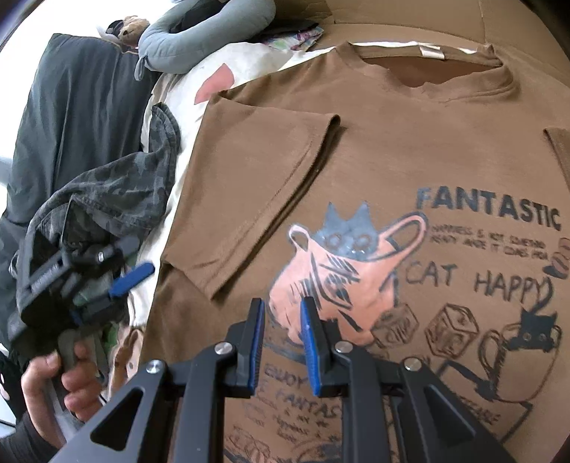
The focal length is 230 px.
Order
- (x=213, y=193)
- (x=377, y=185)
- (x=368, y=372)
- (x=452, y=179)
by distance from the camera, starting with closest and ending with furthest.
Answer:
(x=368, y=372) → (x=452, y=179) → (x=377, y=185) → (x=213, y=193)

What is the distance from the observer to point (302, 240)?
0.523 ft

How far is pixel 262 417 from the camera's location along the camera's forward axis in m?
0.124

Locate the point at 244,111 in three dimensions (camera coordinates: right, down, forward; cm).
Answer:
(-4.5, -13.5, 22.8)

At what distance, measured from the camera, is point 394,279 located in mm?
118

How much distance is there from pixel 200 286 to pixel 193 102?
0.896 feet

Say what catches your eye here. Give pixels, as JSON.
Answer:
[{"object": "dark sleeve", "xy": [23, 441]}]

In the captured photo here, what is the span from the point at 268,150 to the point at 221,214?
0.070m

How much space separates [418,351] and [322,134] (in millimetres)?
163

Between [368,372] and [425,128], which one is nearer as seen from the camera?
[368,372]

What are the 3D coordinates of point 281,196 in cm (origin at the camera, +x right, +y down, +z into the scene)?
(-0.3, -2.7, 17.3)

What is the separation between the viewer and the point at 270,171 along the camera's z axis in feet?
0.610

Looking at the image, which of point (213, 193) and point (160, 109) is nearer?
point (213, 193)

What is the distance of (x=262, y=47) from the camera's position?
0.856 ft

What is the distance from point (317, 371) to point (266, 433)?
0.362 ft

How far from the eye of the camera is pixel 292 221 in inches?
6.65

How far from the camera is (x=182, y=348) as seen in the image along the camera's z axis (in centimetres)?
18.5

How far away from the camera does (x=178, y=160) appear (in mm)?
288
